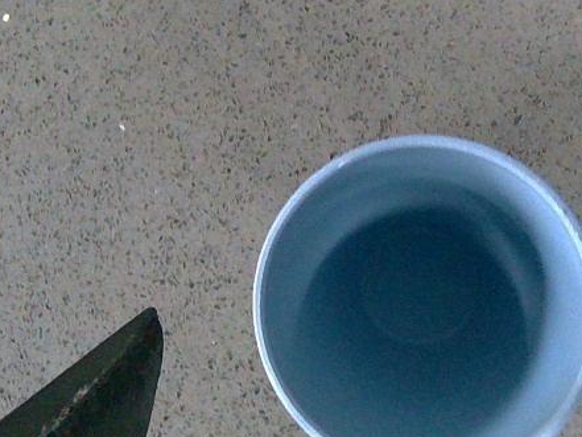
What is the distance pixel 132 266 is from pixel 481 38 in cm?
18.6

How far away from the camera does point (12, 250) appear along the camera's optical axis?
26.3 centimetres

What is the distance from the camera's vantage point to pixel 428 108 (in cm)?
22.5

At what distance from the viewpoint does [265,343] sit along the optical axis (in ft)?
0.390

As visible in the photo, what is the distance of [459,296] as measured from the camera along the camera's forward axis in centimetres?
21.0

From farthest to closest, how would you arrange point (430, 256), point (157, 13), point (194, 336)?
1. point (157, 13)
2. point (194, 336)
3. point (430, 256)

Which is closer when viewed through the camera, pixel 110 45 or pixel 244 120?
pixel 244 120

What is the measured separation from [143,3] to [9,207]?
4.74 inches

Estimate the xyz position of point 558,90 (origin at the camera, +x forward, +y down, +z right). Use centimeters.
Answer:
(21.3, -5.4, 11.3)

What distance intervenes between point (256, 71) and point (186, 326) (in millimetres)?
120

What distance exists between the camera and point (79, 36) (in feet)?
0.889

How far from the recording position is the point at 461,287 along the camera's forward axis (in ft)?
0.690

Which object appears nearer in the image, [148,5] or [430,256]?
[430,256]

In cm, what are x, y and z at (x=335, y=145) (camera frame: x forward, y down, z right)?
(23.2, -3.2, 2.0)

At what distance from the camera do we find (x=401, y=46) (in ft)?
0.759

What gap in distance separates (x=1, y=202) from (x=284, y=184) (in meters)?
0.144

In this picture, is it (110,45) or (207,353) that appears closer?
(207,353)

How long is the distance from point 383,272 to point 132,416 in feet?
0.476

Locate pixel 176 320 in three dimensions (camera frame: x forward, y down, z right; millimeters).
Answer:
(237, 45, -51)

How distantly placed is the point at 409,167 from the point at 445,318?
100mm

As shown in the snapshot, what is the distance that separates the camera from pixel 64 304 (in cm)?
25.2

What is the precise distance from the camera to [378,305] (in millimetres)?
217

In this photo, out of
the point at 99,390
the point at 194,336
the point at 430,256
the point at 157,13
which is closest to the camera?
the point at 99,390
